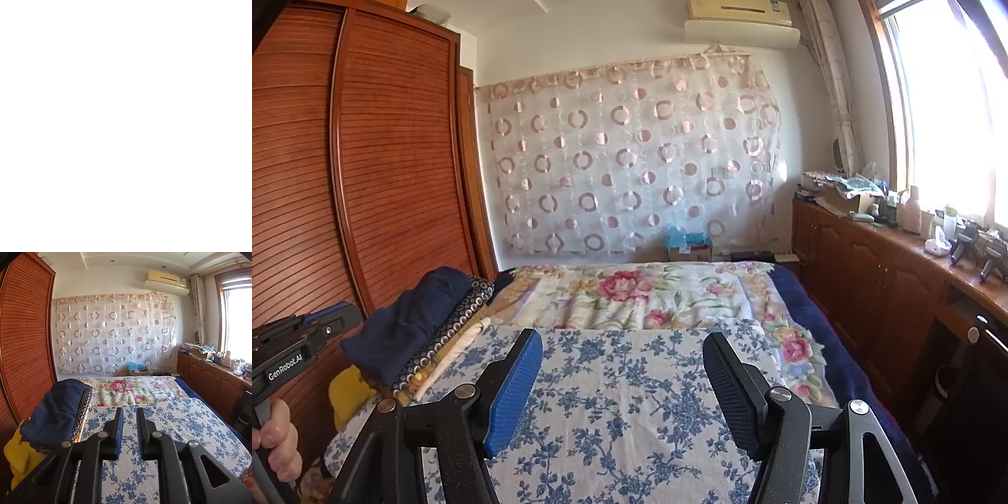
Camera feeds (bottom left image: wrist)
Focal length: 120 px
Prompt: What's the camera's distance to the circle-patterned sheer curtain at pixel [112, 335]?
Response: 1.98 meters

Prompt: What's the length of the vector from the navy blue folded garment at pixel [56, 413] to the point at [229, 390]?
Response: 1.63 meters

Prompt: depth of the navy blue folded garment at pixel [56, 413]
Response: 0.31 meters

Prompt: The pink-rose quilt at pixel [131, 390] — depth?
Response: 1.21 meters

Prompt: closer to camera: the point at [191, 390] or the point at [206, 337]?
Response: The point at [191, 390]

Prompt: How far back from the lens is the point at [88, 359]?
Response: 2.07 meters

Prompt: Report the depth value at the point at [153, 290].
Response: 1.74 meters

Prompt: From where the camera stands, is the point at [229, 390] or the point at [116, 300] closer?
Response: The point at [229, 390]

